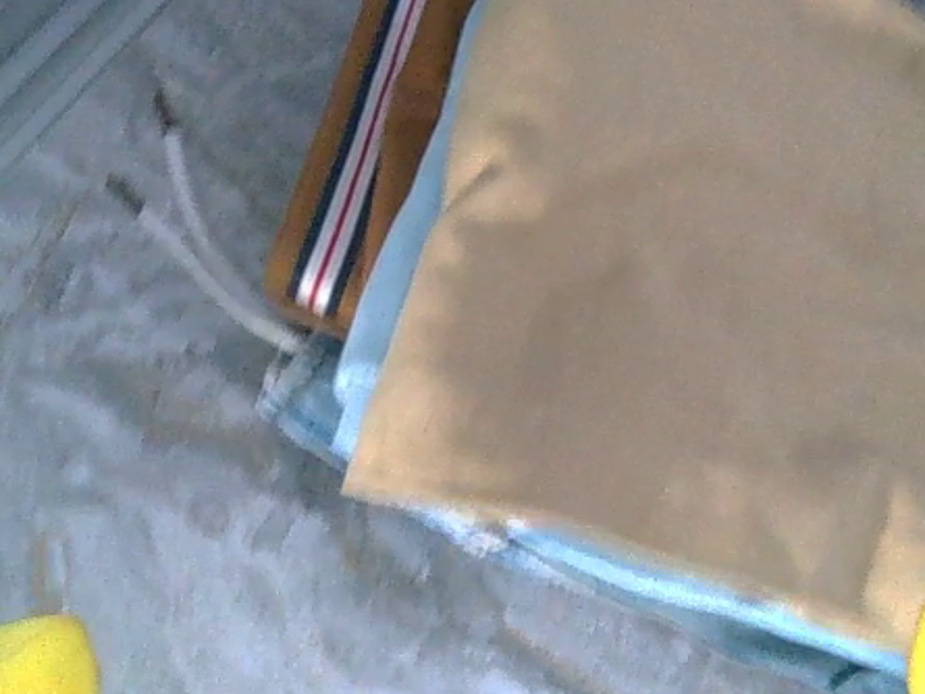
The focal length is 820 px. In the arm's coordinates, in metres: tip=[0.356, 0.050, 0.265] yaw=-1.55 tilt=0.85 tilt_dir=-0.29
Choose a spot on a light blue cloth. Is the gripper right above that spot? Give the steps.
Light blue cloth: at (375, 318)
Going straight down, the gripper lands at: (287, 647)
Error right in the image ≈ 0.007 m
Error up in the image ≈ 0.093 m
Image right, in the arm's axes = (cos(yaw), sin(yaw)) = (cos(-1.55), sin(-1.55)) = (0.021, -1.000)
Image up, in the arm's axes = (-sin(yaw), cos(yaw)) = (1.000, 0.021)
Move = error right × image right + error up × image up = 0.007 × (0.021, -1.000) + 0.093 × (1.000, 0.021) = (0.093, -0.005) m
New position = tip + move = (0.356, 0.050) + (0.093, -0.005) = (0.449, 0.045) m
Distance to move = √(0.093² + (-0.005)²) = 0.093 m
Lined up (within 0.02 m)? 0.093 ≥ 0.02, so no
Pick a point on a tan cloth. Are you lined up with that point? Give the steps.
Tan cloth: at (772, 312)
Going straight down, the gripper lands at: (287, 647)
Error right in the image ≈ 0.129 m
Error up in the image ≈ 0.101 m
Image right, in the arm's axes = (cos(yaw), sin(yaw)) = (cos(-1.55), sin(-1.55)) = (0.021, -1.000)
Image up, in the arm's axes = (-sin(yaw), cos(yaw)) = (1.000, 0.021)
Move = error right × image right + error up × image up = 0.129 × (0.021, -1.000) + 0.101 × (1.000, 0.021) = (0.104, -0.127) m
New position = tip + move = (0.356, 0.050) + (0.104, -0.127) = (0.460, -0.077) m
Distance to move = √(0.104² + (-0.127)²) = 0.164 m
Lined up (within 0.02 m)? 0.164 ≥ 0.02, so no
